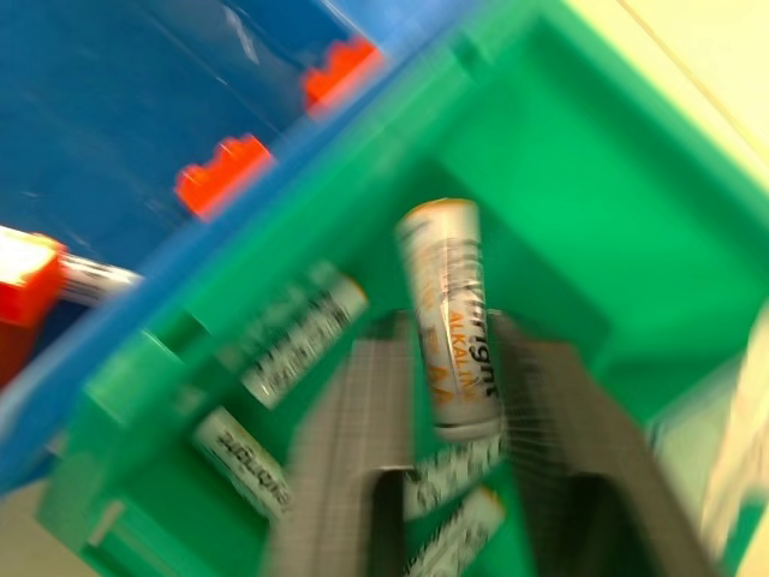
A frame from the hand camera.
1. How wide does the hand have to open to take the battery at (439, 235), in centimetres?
1.4 cm
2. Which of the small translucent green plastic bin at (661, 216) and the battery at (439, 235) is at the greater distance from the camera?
the small translucent green plastic bin
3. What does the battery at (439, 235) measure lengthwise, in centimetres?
4.9 cm
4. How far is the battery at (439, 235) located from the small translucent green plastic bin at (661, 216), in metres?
0.077 m
